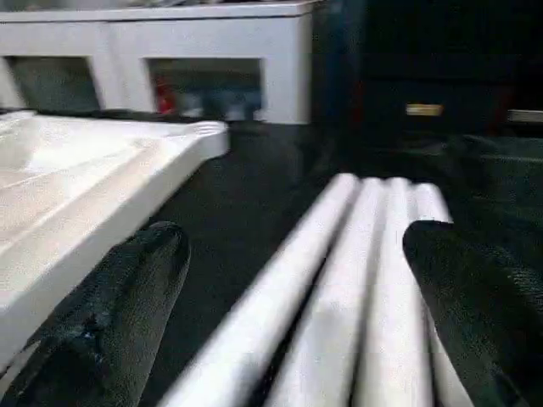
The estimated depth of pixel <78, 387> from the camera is 5.4 centimetres.
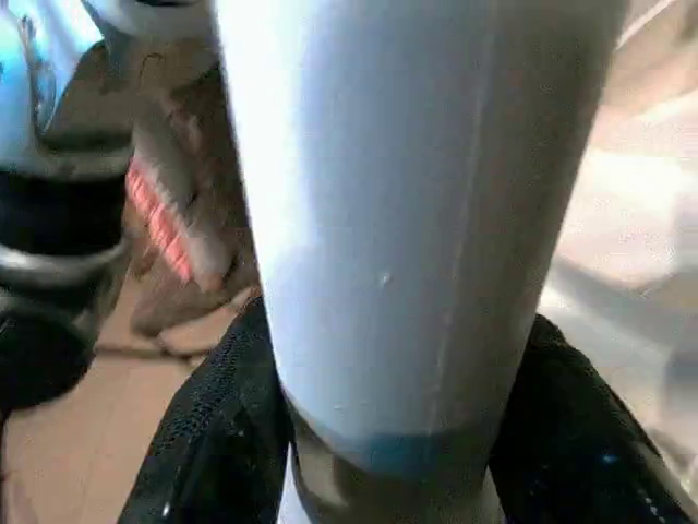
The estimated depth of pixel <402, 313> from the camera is 5.5 centimetres.
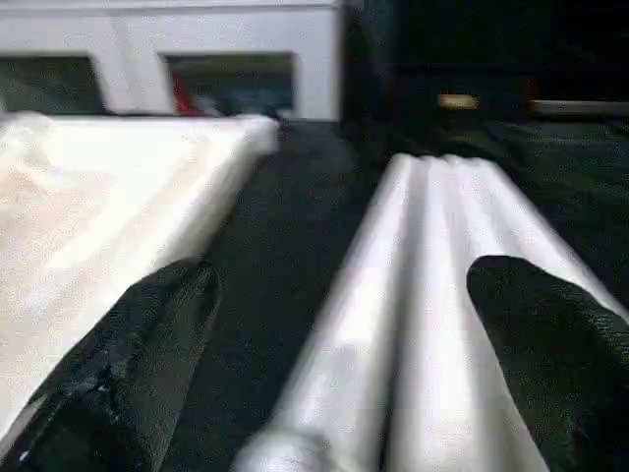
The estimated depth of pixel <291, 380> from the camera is 23.7 centimetres.
